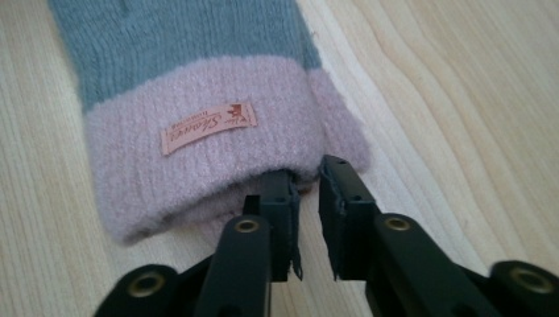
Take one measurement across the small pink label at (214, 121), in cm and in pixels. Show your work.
Real span ≈ 3.2 cm
Edges: (162, 139), (252, 110)
Span in pixels = √((252 − 162)² + (139 − 110)²) = 95 px
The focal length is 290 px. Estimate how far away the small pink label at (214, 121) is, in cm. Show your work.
Distance = focal length × real span ÷ span in pixels = 290 × 3.2 ÷ 95 = 9.8 cm
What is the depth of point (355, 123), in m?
0.14
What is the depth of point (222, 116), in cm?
9.5
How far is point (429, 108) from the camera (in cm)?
14.8
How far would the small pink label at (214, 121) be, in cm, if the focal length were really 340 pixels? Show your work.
Distance = focal length × real span ÷ span in pixels = 340 × 3.2 ÷ 95 = 11.5 cm
